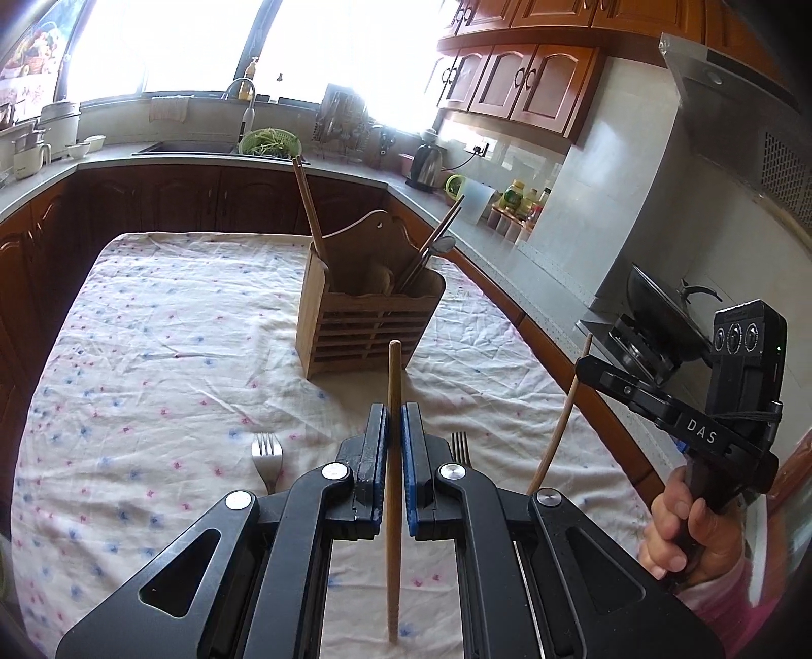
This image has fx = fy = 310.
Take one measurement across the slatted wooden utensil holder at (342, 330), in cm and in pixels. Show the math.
Physical span ≈ 18.0 cm
Edge pixels: (359, 220), (376, 368)
Span in pixels = √((376 − 359)² + (368 − 220)²) = 149 px
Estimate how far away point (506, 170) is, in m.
1.344
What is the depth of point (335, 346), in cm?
34.0
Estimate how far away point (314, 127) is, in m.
1.320
